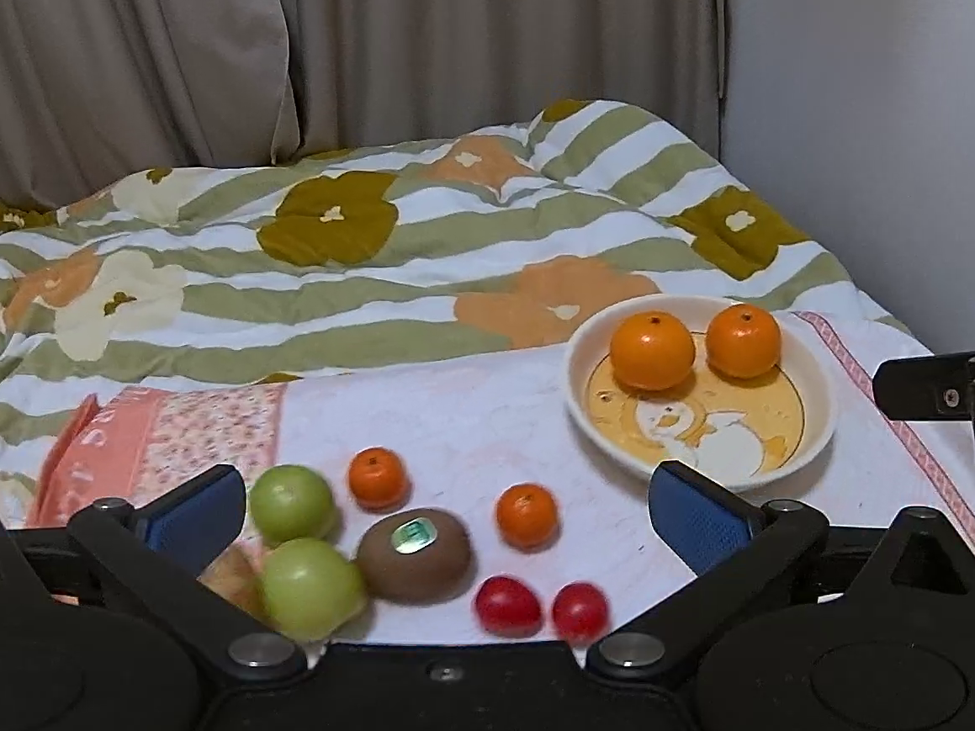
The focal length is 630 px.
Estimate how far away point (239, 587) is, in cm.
28.9
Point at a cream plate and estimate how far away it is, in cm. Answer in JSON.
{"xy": [819, 429], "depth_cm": 35.8}
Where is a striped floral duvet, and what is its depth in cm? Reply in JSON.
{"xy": [331, 248], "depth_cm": 102.5}
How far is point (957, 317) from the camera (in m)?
0.78
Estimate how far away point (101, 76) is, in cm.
120.7
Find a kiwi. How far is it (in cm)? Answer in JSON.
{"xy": [415, 553], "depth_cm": 31.7}
